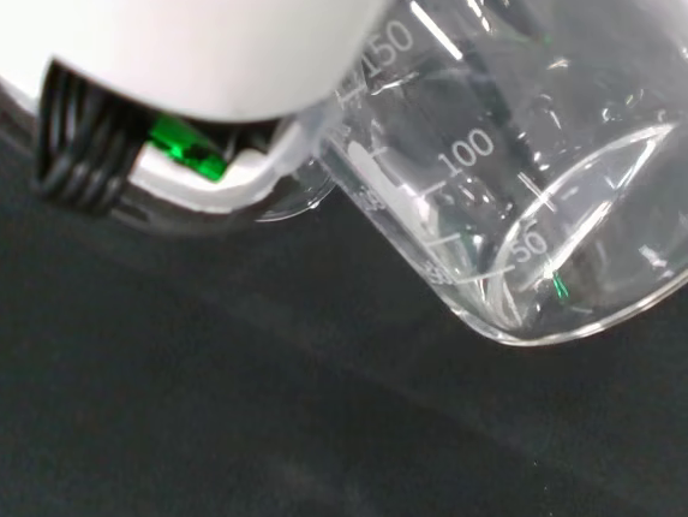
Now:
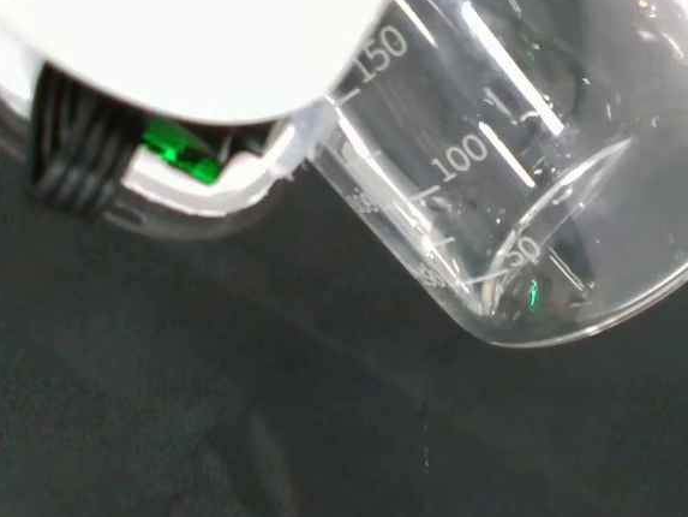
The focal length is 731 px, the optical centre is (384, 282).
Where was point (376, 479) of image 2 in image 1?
out of view
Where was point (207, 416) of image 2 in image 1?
[298, 488]
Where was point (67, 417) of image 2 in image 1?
[161, 498]
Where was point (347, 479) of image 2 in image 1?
out of view
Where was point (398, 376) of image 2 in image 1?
[503, 430]
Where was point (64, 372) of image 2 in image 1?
[156, 452]
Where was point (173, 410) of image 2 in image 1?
[264, 484]
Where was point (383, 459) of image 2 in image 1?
out of view
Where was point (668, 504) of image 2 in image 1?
out of view
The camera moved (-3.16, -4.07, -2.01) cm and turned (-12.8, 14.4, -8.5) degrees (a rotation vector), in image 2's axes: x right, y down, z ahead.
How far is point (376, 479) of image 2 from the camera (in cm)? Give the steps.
Same point in image 1: out of view, so can't triangulate
Estimated depth: about 26.5 cm
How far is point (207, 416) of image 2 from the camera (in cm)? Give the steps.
Same point in image 1: (298, 488)
Lens distortion: small
Corrected for the turn = (298, 488) rotated by (12.8, -14.4, 8.5) degrees = (89, 298)
Disparity in x = 89 - 207 = -118 px
Pixels from centre = 89 - 384 = -295 px
Depth = (focal length * move right - pixels from centre * move ahead) / disparity = (731 * (-3.16) - (-295) * (-2.01)) / (-118) = (-2309.96 - 592.95) / (-118) = -2902.91 / (-118) = 24.6 cm
